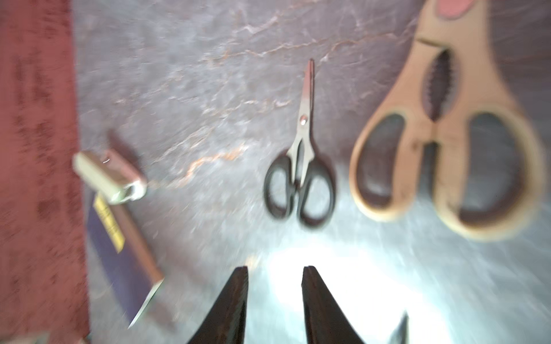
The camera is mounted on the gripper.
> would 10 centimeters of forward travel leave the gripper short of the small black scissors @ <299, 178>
no
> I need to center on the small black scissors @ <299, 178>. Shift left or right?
right
